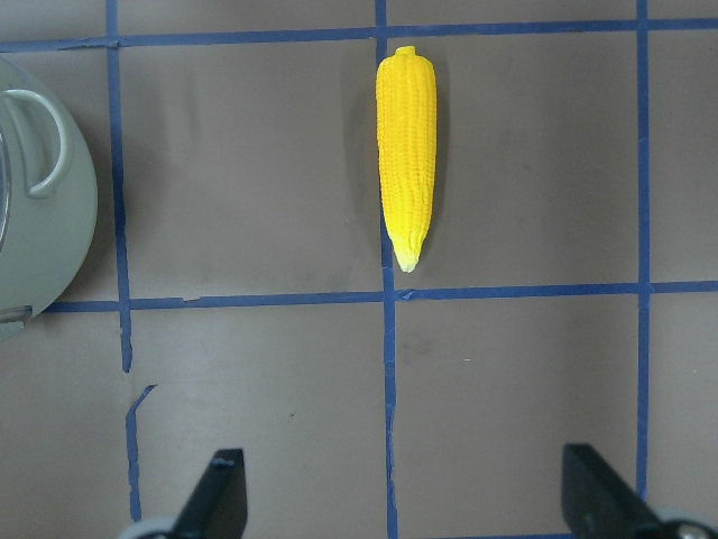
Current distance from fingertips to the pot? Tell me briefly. Around 339 mm, I'd say.
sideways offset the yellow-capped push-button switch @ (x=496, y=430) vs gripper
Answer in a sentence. I can't tell, because I don't see any yellow-capped push-button switch.
